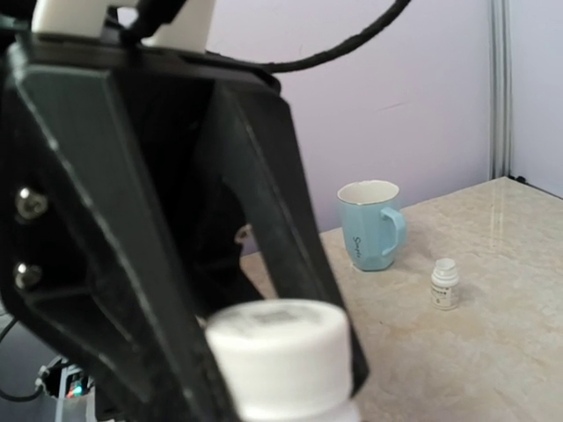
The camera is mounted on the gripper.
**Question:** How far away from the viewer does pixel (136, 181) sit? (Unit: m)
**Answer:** 0.077

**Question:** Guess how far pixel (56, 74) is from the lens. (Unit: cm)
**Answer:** 8.0

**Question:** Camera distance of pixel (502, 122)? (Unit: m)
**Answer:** 0.853

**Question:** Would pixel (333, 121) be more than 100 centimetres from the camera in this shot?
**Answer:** no

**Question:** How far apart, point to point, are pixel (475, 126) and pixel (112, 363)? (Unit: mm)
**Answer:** 918

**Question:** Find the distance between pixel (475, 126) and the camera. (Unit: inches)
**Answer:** 34.0

